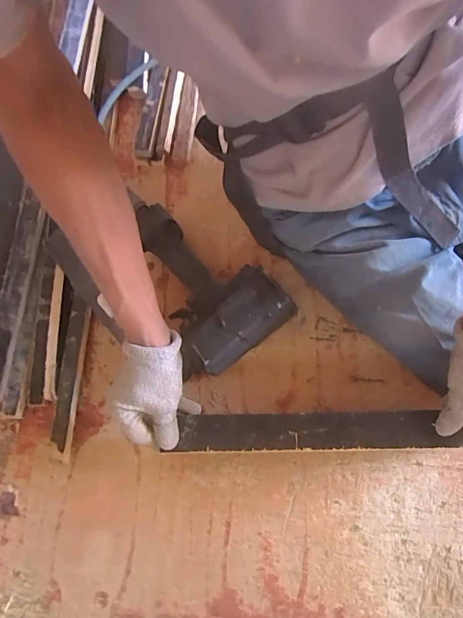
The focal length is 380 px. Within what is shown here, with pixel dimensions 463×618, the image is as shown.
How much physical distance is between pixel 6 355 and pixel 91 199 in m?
0.310

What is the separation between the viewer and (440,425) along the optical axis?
0.402m

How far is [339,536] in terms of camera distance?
17.17 inches

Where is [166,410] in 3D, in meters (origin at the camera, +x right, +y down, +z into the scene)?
(-0.069, 0.120, 0.432)

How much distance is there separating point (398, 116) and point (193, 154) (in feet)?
1.290

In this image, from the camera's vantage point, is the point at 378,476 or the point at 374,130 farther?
the point at 378,476

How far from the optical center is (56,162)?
0.385 m

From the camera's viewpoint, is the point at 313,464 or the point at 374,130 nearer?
the point at 374,130

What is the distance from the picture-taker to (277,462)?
48.8 cm

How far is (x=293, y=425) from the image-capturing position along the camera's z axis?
443mm

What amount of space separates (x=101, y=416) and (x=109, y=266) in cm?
25.2

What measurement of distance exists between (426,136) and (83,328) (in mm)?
515

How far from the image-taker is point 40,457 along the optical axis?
55.1cm

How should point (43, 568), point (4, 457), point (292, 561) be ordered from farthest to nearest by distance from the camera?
point (4, 457), point (43, 568), point (292, 561)

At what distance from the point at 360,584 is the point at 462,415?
0.825 feet

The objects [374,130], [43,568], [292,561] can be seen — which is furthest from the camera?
[43,568]

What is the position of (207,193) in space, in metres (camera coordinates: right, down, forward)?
(-0.028, -0.177, 0.680)

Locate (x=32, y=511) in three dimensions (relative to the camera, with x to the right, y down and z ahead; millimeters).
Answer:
(-259, 278, 518)

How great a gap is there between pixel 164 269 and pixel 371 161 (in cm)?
34.4

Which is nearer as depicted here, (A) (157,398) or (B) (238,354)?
(A) (157,398)

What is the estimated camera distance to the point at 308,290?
578mm

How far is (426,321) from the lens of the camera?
0.439 m

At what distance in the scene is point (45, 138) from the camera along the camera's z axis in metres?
0.375
